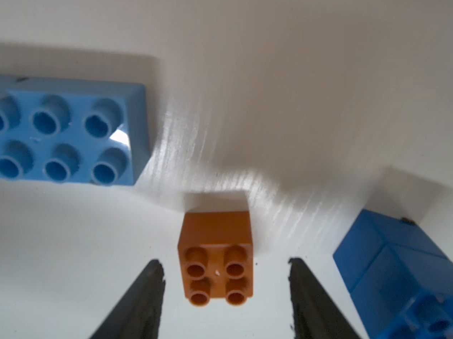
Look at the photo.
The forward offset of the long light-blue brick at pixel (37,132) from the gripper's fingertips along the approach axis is 1 cm.
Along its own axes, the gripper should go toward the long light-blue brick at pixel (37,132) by 6 cm to the left and 5 cm up.
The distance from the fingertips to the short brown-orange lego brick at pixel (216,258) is 1 cm.
